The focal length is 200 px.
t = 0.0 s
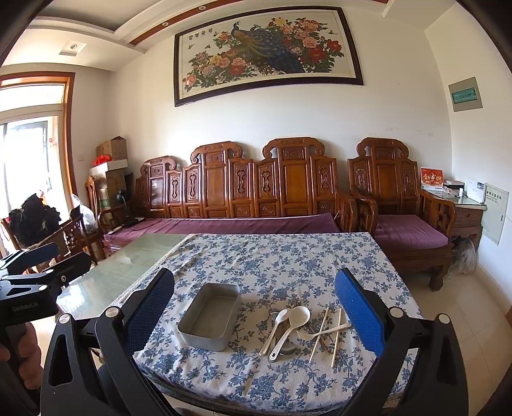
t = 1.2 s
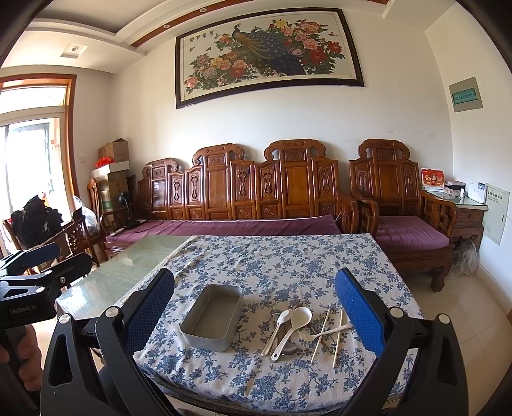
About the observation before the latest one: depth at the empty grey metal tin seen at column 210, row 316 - 492 mm.
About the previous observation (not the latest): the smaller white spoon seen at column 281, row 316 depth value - 439 mm.
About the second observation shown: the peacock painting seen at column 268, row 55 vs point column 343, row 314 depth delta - 895 mm.
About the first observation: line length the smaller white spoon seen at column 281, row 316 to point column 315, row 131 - 1492 mm.
